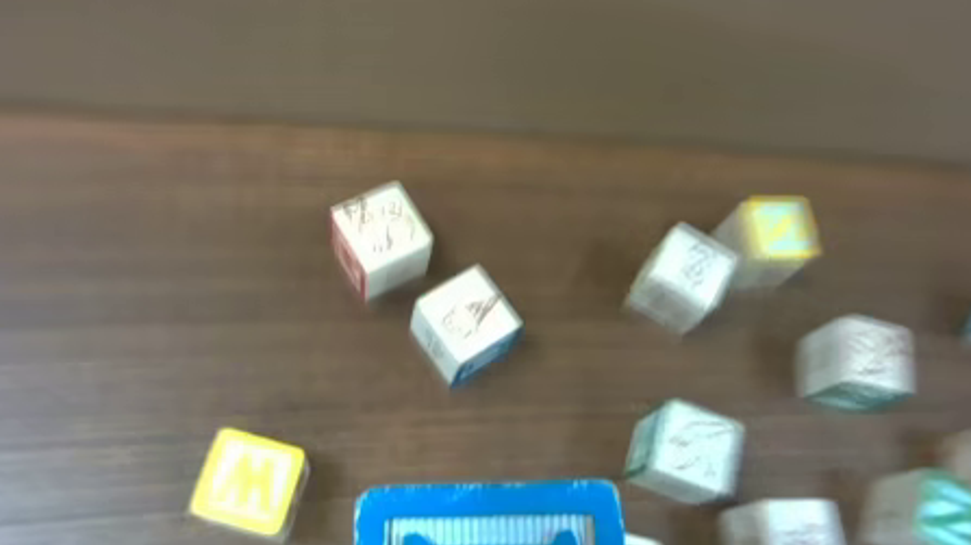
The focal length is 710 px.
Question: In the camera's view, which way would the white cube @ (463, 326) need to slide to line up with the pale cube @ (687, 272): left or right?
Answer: right

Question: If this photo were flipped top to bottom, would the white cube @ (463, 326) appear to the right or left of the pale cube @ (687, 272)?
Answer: left

